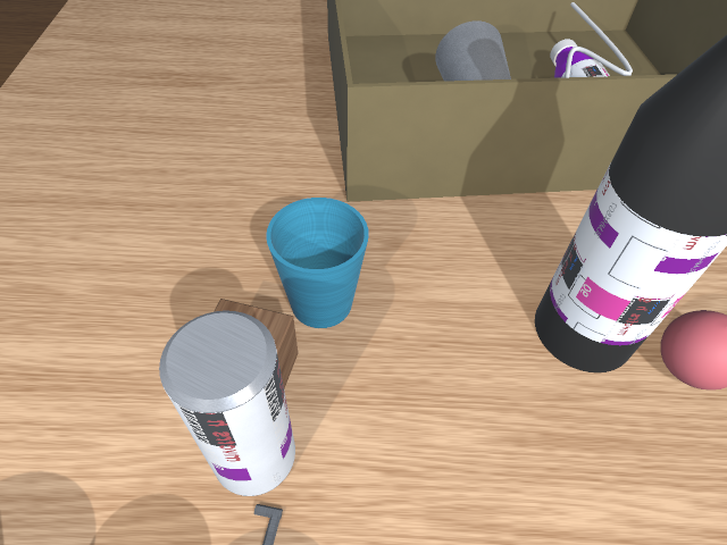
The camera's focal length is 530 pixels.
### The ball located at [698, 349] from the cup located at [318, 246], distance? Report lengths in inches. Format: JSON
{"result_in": 10.8}

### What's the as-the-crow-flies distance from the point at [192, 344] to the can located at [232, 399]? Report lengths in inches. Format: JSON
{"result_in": 1.3}

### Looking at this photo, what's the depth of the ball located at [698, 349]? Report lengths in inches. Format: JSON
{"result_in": 14.0}

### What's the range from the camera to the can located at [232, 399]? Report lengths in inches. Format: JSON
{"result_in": 9.1}

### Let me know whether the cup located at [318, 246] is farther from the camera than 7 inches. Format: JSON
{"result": true}

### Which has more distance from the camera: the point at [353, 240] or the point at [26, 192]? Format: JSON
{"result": "point at [26, 192]"}

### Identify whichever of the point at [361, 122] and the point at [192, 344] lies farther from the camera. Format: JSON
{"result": "point at [361, 122]"}

